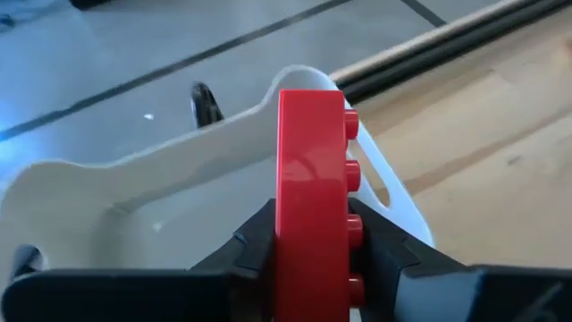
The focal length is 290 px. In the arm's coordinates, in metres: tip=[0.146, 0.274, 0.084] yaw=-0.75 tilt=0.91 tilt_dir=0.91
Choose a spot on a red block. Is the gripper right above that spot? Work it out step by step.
Red block: at (308, 161)
Where the gripper would land: (315, 214)
Offset right in the image ~ -0.001 m
Offset up in the image ~ 0.002 m
Image right, in the arm's axes = (cos(yaw), sin(yaw)) = (cos(-0.75), sin(-0.75)) = (0.732, -0.682)
Image up, in the arm's axes = (-sin(yaw), cos(yaw)) = (0.682, 0.732)
Move = offset right * image right + offset up * image up = -0.001 * (0.732, -0.682) + 0.002 * (0.682, 0.732) = (0.001, 0.002) m
Goal = tip + move = (0.146, 0.274) + (0.001, 0.002) = (0.147, 0.276) m
Distance to move = sqrt(0.001**2 + 0.002**2) = 0.002 m
Lined up (within 0.02 m)? 0.002 < 0.02, so yes
